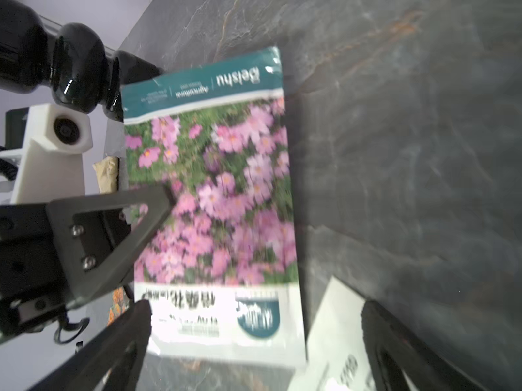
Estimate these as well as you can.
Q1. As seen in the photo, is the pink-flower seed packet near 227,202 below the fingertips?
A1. No.

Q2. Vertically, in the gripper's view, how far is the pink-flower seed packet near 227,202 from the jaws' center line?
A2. It's 24 millimeters up.

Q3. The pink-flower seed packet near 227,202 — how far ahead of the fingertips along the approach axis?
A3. Something like 50 millimeters.

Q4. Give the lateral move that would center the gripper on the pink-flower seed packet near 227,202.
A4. 16 millimeters to the left, approximately.

